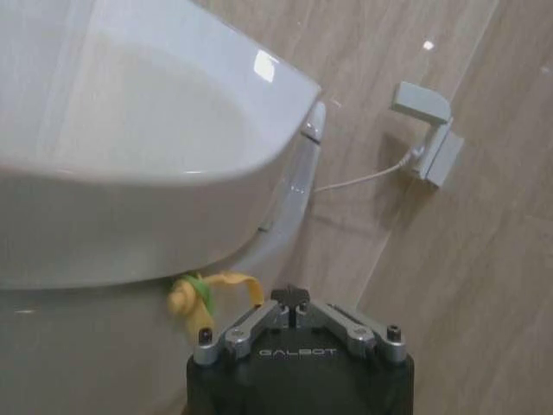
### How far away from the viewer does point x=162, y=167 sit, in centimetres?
Approximately 15.3 centimetres

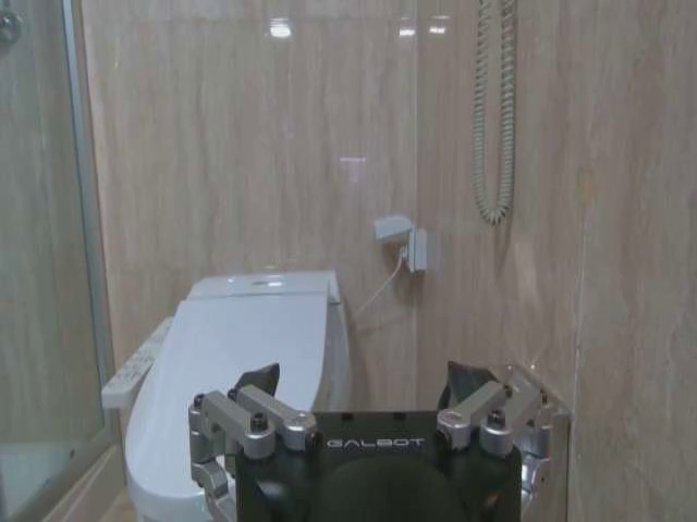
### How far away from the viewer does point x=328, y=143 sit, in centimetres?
Approximately 116.4 centimetres

